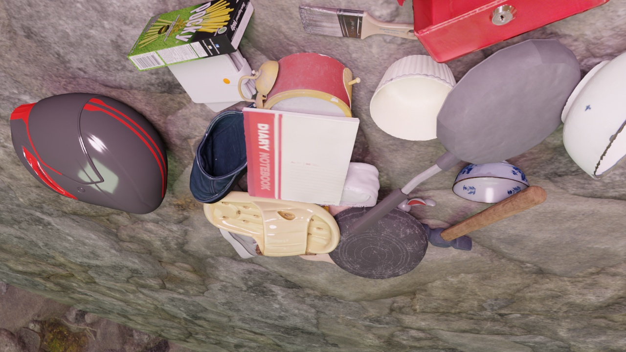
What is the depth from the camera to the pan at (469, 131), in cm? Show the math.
Edges: (350, 228), (579, 75)
True size parallel to the image plane ≈ 35.5 cm
Size in the image = √((579 − 350)² + (228 − 75)²) = 275 px
Focal length ≈ 450 px
Distance from the camera = focal length × true size ÷ size in the image = 450 × 35.5 ÷ 275 = 58.1 cm
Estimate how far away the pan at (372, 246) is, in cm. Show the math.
Edges: (328, 253), (425, 253)
True size parallel to the image plane ≈ 19.1 cm
Size in the image = 425 − 328 = 97 px
Distance from the camera = focal length × true size ÷ size in the image = 450 × 19.1 ÷ 97 = 88.6 cm
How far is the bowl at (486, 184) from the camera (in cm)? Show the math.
Edges: (452, 188), (528, 181)
True size parallel to the image plane ≈ 11.9 cm
Size in the image = √((528 − 452)² + (188 − 181)²) = 76 px
Distance from the camera = focal length × true size ÷ size in the image = 450 × 11.9 ÷ 76 = 70.5 cm
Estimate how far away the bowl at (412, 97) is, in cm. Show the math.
Edges: (427, 55), (396, 137)
True size parallel to the image plane ≈ 11.4 cm
Size in the image = √((427 − 396)² + (137 − 55)²) = 88 px
Distance from the camera = focal length × true size ÷ size in the image = 450 × 11.4 ÷ 88 = 58.3 cm
